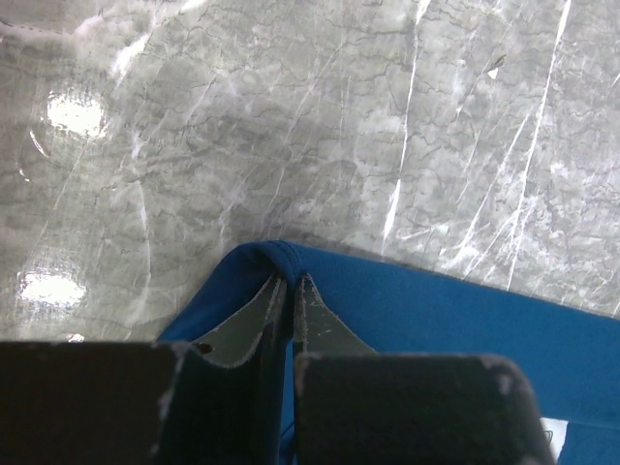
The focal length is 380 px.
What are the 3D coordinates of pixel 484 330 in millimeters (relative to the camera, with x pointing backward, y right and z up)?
(-242, 113, -62)

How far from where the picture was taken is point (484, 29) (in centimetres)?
20.4

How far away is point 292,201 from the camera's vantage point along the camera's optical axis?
18.6 cm

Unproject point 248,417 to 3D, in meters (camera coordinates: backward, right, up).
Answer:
(-0.064, -0.010, -0.031)

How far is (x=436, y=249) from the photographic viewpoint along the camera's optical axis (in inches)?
8.97

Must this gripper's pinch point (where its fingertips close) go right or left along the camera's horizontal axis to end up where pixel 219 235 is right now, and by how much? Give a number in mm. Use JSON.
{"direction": "left", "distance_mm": 35}

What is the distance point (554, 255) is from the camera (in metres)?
0.272

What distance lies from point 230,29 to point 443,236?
0.159 metres

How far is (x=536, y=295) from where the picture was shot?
0.275 meters

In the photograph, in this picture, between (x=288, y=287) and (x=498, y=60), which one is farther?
(x=498, y=60)

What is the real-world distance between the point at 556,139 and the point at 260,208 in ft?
0.662

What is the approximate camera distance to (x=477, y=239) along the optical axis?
9.41 inches

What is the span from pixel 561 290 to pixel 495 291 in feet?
0.258

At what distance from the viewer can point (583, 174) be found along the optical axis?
0.263 metres

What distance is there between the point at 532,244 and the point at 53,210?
27.9 centimetres

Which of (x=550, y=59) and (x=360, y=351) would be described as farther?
(x=550, y=59)

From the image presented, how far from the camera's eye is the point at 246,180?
17.5 centimetres

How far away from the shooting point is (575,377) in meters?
0.276

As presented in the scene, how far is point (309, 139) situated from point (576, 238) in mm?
225

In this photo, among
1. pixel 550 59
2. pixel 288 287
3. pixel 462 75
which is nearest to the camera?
pixel 288 287

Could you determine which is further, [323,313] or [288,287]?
[288,287]

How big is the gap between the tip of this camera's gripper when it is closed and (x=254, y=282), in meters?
0.026

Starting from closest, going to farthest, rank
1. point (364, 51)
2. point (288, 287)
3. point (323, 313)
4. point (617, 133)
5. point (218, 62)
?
1. point (323, 313)
2. point (288, 287)
3. point (218, 62)
4. point (364, 51)
5. point (617, 133)

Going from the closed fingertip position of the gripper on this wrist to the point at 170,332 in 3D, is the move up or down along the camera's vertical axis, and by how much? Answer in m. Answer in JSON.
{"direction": "down", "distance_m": 0.027}

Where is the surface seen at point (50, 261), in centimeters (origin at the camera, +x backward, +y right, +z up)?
(-15.3, -10.5, -1.1)

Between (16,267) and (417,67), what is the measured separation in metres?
0.203

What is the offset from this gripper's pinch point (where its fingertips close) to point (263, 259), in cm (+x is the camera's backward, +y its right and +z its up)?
(-1.4, -1.4, 0.7)
